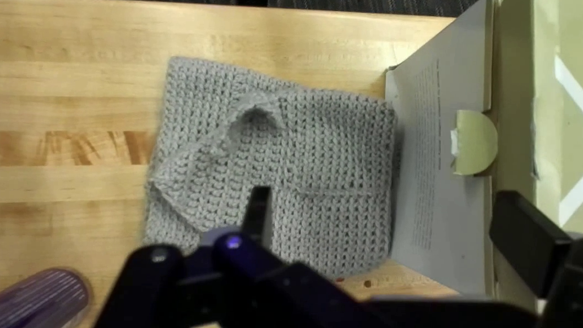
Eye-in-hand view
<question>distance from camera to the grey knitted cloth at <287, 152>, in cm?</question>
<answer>The grey knitted cloth at <287, 152> sits about 30.8 centimeters away.</answer>
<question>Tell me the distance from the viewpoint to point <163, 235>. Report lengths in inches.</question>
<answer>11.9 inches or so.</answer>
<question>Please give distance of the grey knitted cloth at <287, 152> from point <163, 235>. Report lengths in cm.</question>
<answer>roughly 10.9 centimeters</answer>
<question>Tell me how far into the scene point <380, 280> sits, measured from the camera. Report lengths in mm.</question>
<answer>Estimated at 340 millimeters.</answer>
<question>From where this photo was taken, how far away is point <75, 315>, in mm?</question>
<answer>Point <75, 315> sits about 285 millimeters away.</answer>
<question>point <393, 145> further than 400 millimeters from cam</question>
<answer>no</answer>
